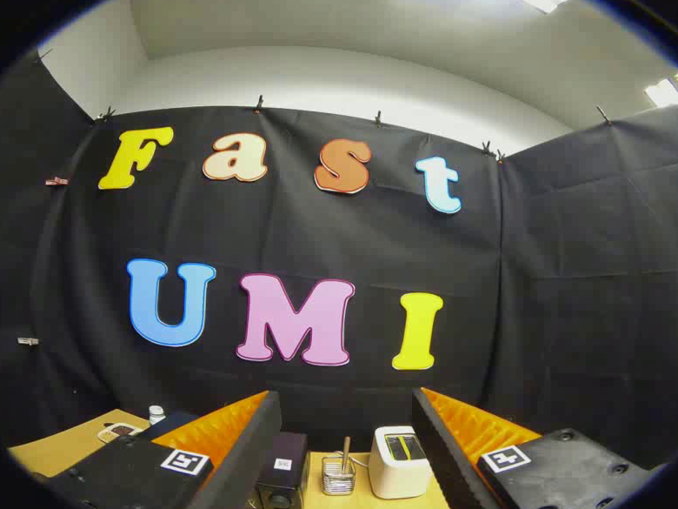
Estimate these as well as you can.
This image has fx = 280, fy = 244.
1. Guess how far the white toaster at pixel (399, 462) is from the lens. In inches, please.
16.0 in
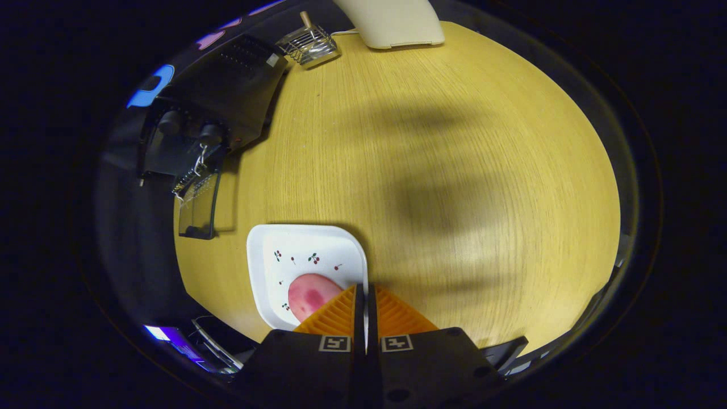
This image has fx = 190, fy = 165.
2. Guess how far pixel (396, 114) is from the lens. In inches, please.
6.0 in
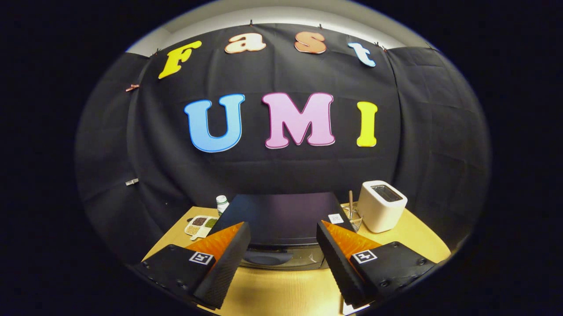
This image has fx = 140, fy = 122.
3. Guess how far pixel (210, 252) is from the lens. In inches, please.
2.9 in
